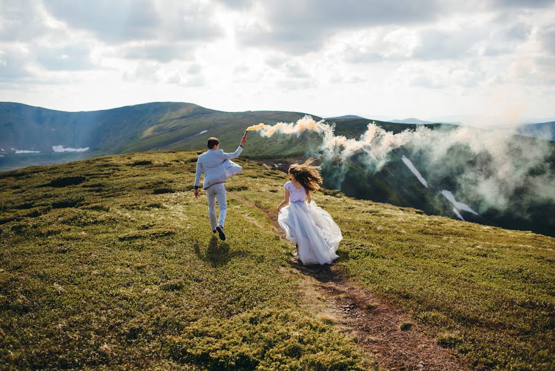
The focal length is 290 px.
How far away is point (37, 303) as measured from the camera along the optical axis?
412 inches

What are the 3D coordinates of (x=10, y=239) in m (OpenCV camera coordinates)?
(-15.79, 3.20, 17.33)

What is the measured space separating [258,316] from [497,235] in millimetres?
26279

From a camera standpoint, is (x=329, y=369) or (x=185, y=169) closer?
(x=329, y=369)

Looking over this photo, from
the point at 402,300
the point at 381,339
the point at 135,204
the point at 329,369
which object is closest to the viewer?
the point at 329,369

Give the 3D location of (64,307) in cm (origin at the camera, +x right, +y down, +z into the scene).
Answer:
(-754, 431, 1036)

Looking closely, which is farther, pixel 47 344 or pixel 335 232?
pixel 335 232

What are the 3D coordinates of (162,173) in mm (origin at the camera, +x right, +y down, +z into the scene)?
(-21172, -2208, 53688)

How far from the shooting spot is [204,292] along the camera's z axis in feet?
39.9

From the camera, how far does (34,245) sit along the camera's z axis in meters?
16.2

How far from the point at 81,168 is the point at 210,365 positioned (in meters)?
64.9

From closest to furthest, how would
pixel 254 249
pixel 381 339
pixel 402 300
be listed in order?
1. pixel 381 339
2. pixel 402 300
3. pixel 254 249

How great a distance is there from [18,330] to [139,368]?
4258mm

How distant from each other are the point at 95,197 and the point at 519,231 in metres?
49.1

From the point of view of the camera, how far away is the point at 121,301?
11.0m

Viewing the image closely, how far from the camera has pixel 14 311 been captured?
32.9ft

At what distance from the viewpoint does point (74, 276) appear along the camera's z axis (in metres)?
12.5

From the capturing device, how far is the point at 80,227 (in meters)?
19.5

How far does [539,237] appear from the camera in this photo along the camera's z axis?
2850cm

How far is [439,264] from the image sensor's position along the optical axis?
53.8 ft

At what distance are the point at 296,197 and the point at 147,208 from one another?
54.7 ft

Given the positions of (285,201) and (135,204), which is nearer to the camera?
(285,201)

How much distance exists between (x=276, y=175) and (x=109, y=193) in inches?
1322
